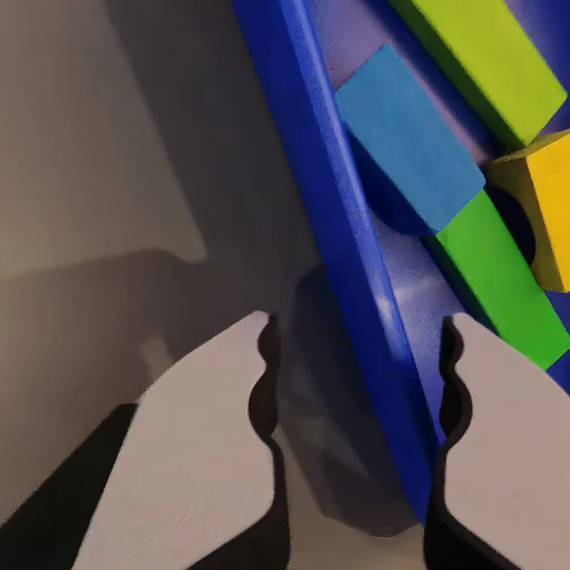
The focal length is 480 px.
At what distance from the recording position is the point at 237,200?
19.8 centimetres

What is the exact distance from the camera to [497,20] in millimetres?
191

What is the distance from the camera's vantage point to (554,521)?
61 mm

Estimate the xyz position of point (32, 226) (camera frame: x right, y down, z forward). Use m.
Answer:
(-0.083, -0.017, 0.188)

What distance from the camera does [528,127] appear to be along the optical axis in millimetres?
196

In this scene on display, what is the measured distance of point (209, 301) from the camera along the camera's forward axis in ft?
0.65

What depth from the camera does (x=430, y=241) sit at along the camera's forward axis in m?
0.20

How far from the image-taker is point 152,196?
0.633ft

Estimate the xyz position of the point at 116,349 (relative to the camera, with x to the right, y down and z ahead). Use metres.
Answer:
(-0.061, 0.027, 0.195)

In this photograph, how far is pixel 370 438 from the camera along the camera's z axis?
0.21 m

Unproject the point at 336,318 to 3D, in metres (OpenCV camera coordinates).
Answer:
(0.024, 0.016, 0.208)

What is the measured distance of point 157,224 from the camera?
194 mm
